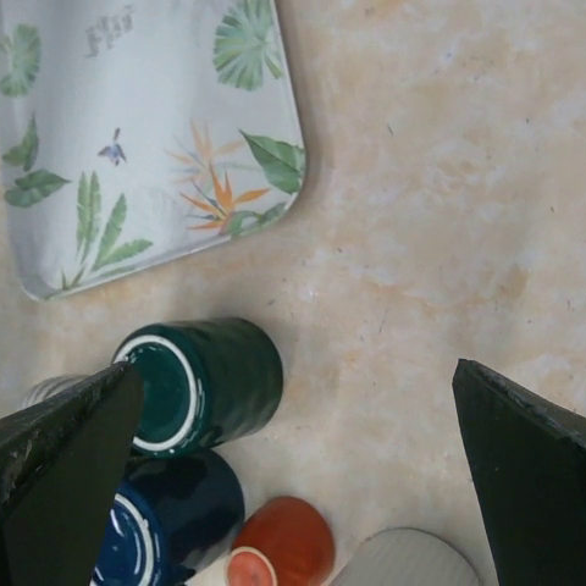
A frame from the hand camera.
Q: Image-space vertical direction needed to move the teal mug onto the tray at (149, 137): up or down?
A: up
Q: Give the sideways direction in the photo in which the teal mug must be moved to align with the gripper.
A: right
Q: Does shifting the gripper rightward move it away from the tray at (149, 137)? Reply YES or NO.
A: YES
